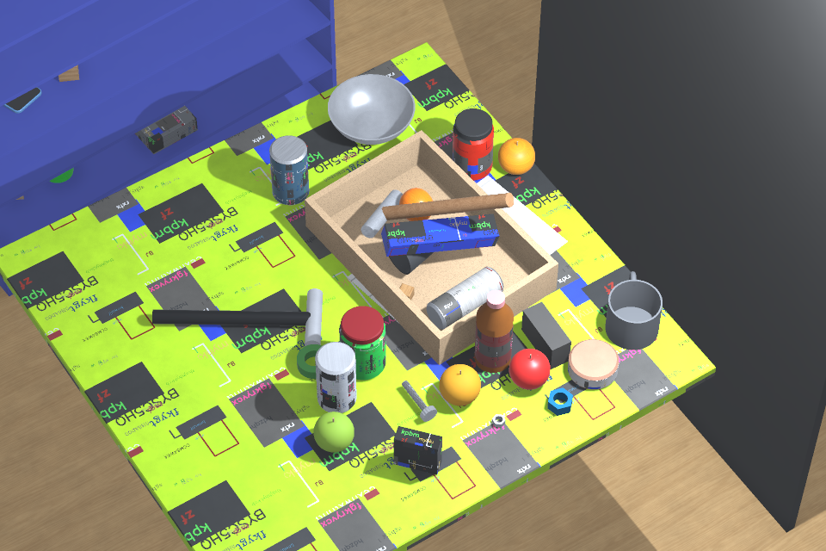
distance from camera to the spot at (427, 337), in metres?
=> About 3.97 metres.
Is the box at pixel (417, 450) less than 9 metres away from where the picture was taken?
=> yep
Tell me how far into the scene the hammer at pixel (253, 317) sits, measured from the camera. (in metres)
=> Roughly 4.02 metres from the viewpoint.
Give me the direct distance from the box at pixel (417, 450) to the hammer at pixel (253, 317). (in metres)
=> Around 0.41 metres, point to point.
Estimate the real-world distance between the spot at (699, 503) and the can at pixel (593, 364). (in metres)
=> Just about 0.90 metres.
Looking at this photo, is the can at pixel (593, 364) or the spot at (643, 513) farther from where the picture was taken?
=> The spot at (643, 513) is the more distant one.
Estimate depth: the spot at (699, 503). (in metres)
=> It's 4.74 metres away.
